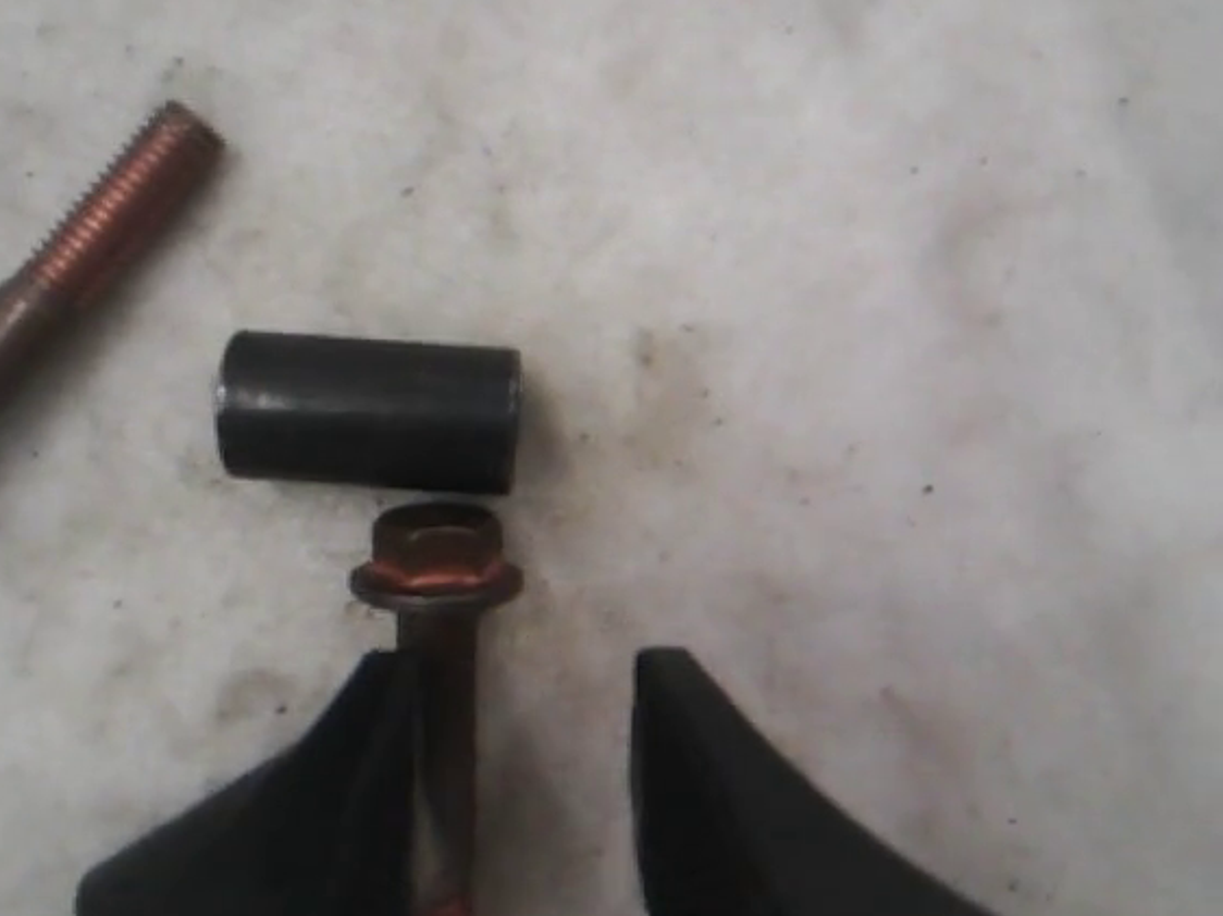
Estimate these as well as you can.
Judging from the image, the loose sleeve seen at (368, 412) is about 34 mm long.
The loose sleeve seen at (368, 412) is approximately 16 mm in width.
